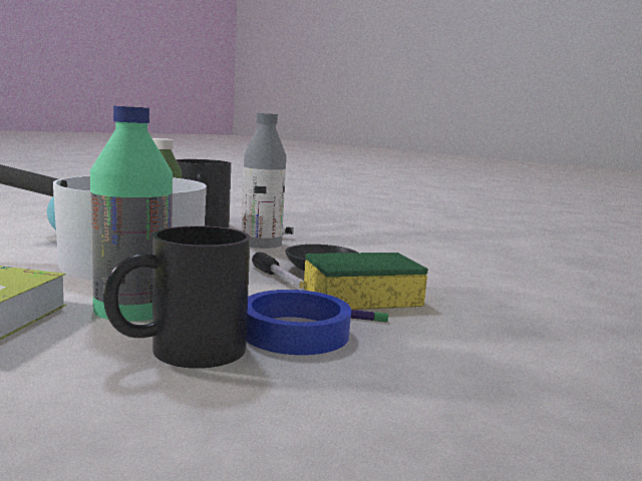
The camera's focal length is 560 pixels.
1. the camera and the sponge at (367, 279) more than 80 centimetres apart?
No
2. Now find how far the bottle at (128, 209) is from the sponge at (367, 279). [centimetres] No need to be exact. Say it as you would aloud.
Twenty-three centimetres
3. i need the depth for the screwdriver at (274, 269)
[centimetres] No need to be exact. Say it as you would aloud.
Sixty-four centimetres
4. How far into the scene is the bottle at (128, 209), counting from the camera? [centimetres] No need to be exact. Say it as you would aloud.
Forty-six centimetres
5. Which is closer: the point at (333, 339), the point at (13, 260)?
The point at (333, 339)
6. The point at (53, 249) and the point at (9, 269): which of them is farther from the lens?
The point at (53, 249)
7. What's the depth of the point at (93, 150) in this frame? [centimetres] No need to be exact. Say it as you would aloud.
Two hundred twenty-nine centimetres
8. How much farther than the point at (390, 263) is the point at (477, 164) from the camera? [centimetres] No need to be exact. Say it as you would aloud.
Two hundred twenty-six centimetres
